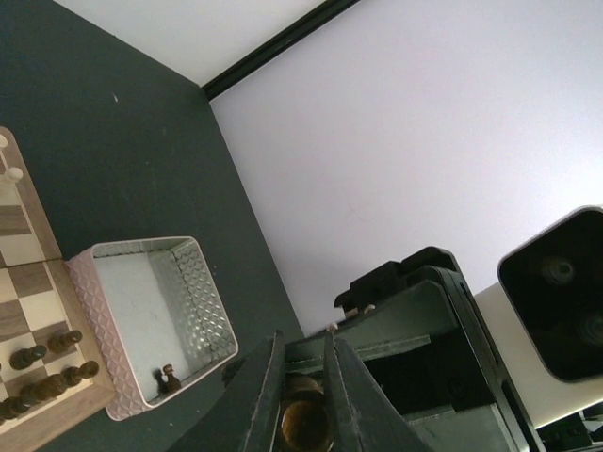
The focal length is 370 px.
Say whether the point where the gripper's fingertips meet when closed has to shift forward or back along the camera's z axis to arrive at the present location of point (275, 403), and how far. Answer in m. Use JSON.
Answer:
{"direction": "back", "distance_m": 0.024}

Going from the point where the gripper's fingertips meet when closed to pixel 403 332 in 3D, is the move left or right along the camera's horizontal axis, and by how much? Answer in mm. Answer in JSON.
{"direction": "right", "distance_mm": 32}

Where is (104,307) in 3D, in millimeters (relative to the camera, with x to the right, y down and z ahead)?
(-191, 76, 353)

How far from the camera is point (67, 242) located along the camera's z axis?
1.290ft

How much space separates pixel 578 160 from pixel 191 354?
73.6 cm

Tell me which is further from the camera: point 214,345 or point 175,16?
point 175,16

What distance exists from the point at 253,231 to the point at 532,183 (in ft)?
1.829

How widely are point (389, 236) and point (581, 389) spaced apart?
667 mm

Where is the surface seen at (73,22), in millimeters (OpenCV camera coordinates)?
(-350, -316, 558)

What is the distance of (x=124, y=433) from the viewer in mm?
361

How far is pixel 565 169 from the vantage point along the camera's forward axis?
2.212 feet

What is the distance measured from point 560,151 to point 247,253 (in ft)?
2.035

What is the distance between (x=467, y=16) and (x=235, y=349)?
0.764 meters

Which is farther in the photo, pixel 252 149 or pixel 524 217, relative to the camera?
pixel 252 149

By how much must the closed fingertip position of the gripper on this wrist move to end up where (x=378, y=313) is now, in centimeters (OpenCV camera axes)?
(2.4, -0.6, 2.3)

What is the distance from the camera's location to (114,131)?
53.5 centimetres

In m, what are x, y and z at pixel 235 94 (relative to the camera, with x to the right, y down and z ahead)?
(-0.169, -0.334, 0.915)

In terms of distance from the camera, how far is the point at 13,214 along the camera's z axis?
330 millimetres

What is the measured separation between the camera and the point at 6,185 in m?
0.329

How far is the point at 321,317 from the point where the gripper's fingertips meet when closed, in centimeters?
74.9

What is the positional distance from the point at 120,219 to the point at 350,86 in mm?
569

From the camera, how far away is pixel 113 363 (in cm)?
34.8

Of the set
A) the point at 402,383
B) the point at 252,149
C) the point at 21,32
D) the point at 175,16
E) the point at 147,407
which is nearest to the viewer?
the point at 402,383

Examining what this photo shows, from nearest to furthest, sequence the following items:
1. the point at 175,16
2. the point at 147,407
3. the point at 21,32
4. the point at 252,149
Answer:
the point at 147,407 → the point at 21,32 → the point at 175,16 → the point at 252,149

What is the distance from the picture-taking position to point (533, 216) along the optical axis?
0.690m

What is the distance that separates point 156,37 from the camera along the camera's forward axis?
2.351 feet

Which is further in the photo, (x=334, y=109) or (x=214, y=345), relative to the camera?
(x=334, y=109)
